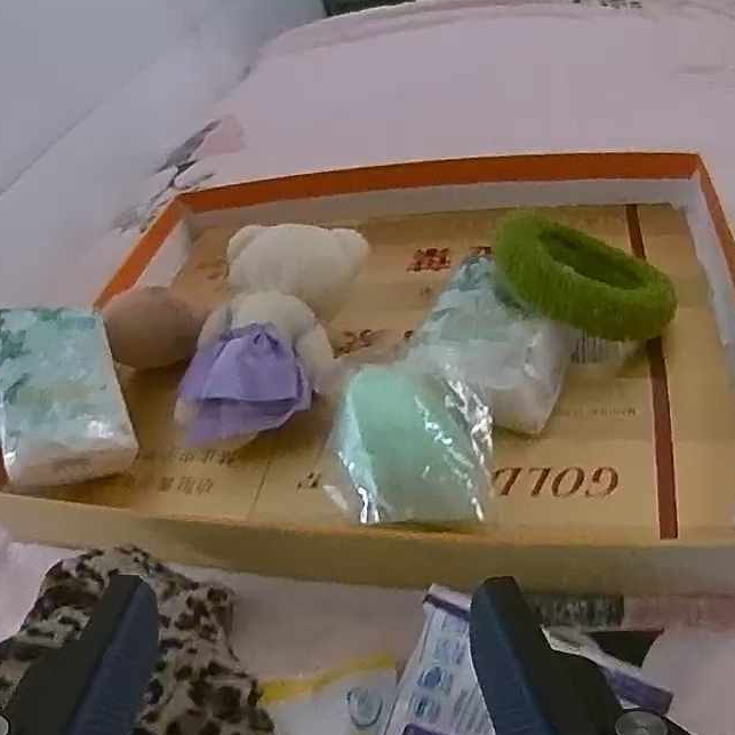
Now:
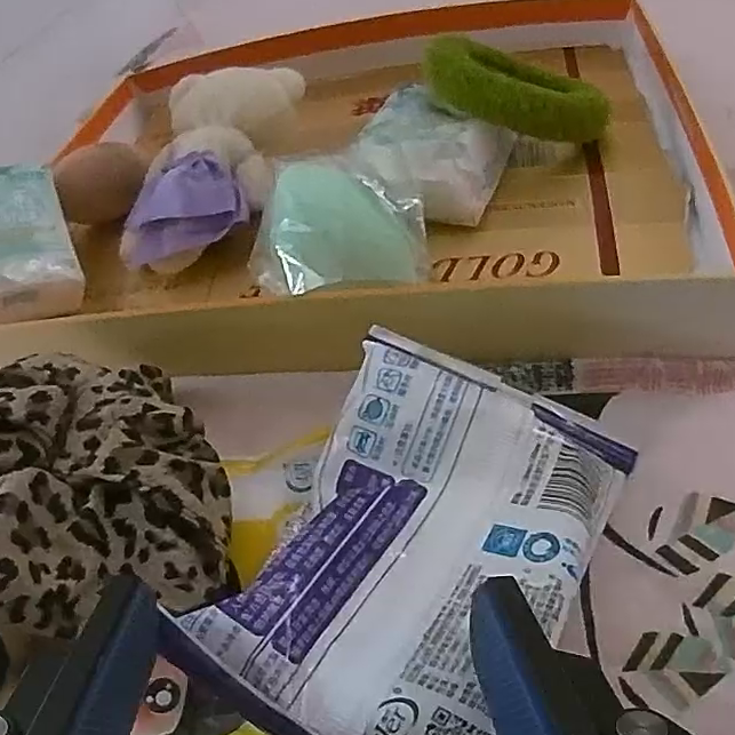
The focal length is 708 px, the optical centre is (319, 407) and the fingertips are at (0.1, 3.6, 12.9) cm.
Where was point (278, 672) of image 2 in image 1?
out of view
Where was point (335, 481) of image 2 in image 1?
out of view
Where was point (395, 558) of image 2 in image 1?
out of view
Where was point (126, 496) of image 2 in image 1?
out of view
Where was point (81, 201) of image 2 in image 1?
[130, 346]
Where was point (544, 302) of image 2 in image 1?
[602, 558]
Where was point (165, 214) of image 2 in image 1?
[224, 393]
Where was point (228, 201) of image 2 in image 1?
[289, 386]
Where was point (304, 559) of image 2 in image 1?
out of view
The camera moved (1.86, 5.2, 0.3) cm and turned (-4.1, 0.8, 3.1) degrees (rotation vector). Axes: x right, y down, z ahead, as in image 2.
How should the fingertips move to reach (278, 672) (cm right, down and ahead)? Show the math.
Match in image 1: out of view, so can't triangulate
Depth ≈ 12.7 cm
Right of the camera ≈ -0.8 cm
Down from the camera ≈ 5.0 cm
Offset = (right, down, depth) − fingertips = (-0.8, 5.0, 12.7) − (0.1, 3.6, 12.9) = (-0.9, 1.4, -0.2) cm
Would the fingertips close on that exact spot? maybe
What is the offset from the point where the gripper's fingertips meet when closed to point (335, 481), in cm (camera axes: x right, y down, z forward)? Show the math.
Match in image 1: out of view, so can't triangulate
Depth ≈ 16.2 cm
Right of the camera = (x − centre x) × depth / focal length = (335 − 319) × 16.2 / 708 = 0.4 cm
Down from the camera = (y − centre y) × depth / focal length = (481 − 407) × 16.2 / 708 = 1.7 cm
Offset = (right, down, depth) − fingertips = (0.4, 1.7, 16.2) − (0.1, 3.6, 12.9) = (0.3, -1.9, 3.3) cm
Would the fingertips close on that exact spot? no
